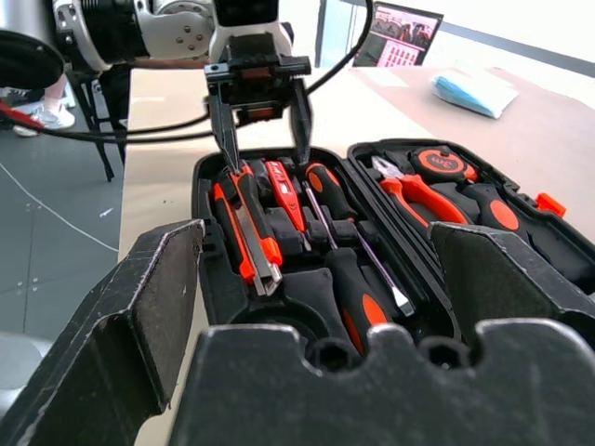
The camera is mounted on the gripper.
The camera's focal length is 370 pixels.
depth order the spot at pixel column 301, row 85 vs the spot at pixel column 126, row 295 - farther: The spot at pixel column 301, row 85.
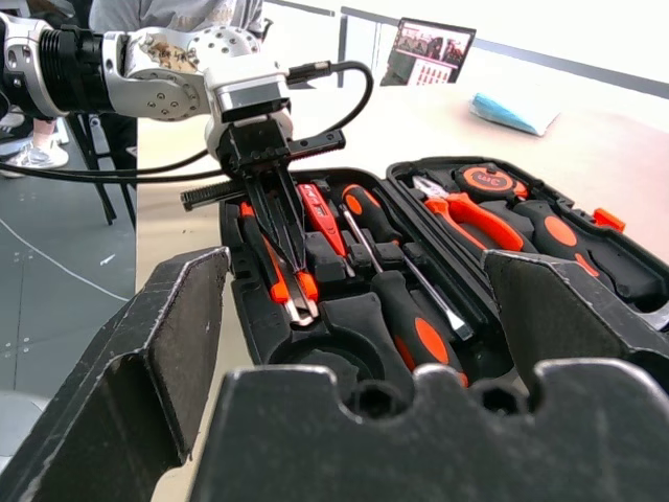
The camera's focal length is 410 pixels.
depth order the spot at pixel column 270, row 204 vs the spot at pixel column 458, row 355 - farther: The spot at pixel column 270, row 204.
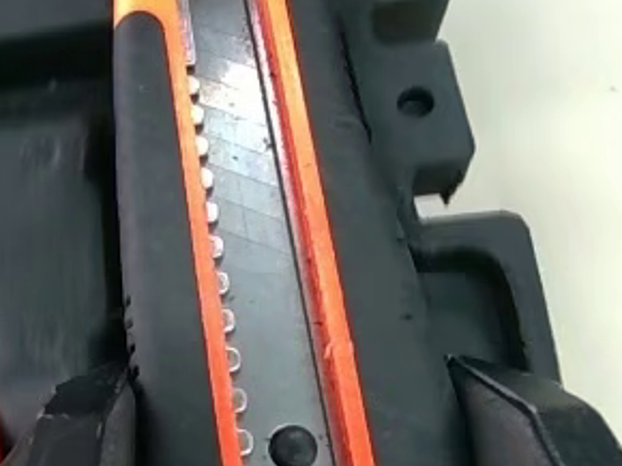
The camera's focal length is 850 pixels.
depth order the spot at pixel column 595, row 50 vs the spot at pixel column 277, row 245 - farther: The spot at pixel column 595, row 50.
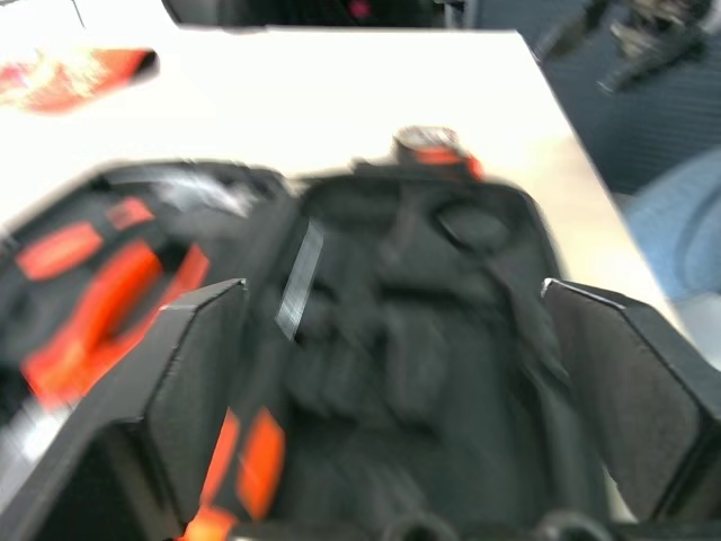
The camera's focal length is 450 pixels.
depth order the spot at pixel column 675, row 380 vs the spot at pixel column 397, row 432 - farther: The spot at pixel column 397, row 432.
